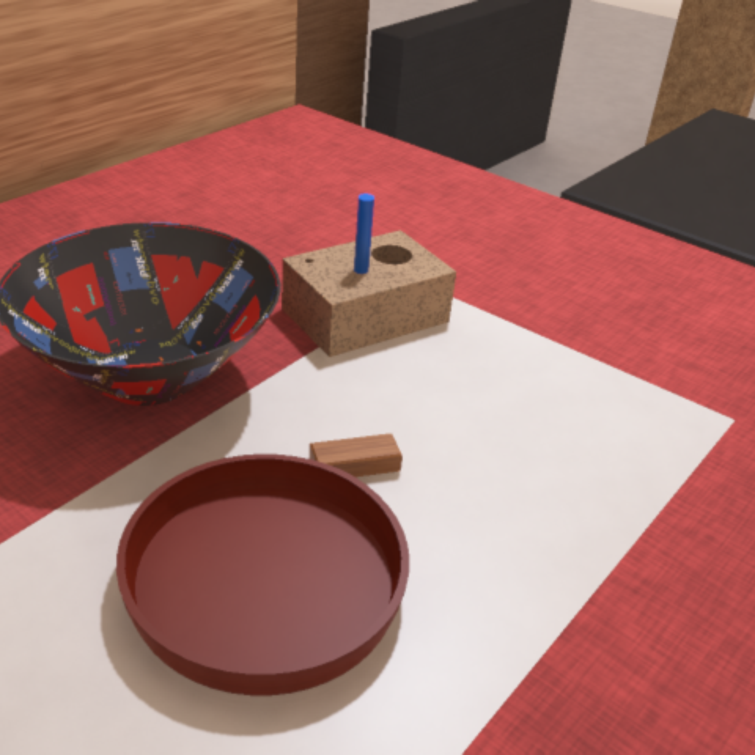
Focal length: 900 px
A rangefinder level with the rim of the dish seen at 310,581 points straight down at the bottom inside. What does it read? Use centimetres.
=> 2.0
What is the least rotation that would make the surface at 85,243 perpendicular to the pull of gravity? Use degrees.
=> 61
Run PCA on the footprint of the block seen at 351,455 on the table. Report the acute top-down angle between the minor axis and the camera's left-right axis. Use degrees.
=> 71
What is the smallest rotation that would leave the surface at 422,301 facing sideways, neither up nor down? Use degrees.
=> 0
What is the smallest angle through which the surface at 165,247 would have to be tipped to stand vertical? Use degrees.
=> 35
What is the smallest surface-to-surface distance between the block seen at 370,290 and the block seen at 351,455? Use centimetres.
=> 10.4
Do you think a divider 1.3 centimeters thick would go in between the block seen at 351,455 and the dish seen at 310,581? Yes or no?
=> no
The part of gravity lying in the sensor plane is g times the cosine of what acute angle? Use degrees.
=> 36
